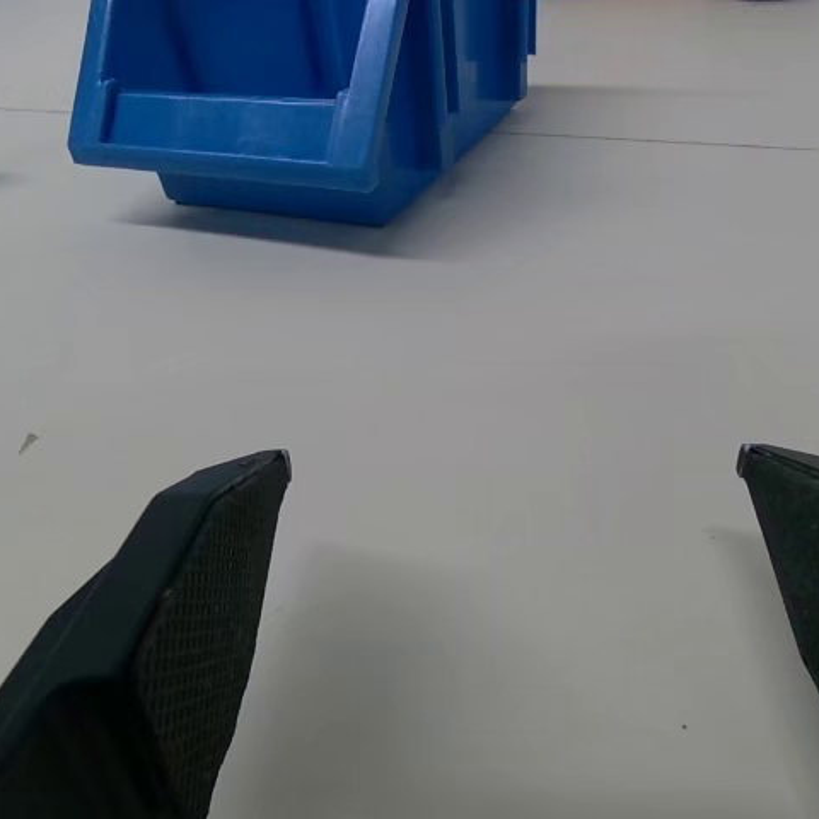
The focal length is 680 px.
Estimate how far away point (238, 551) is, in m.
0.080
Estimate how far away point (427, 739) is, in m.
0.092
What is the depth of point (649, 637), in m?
0.104
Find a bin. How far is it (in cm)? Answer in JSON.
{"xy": [302, 130], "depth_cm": 19.5}
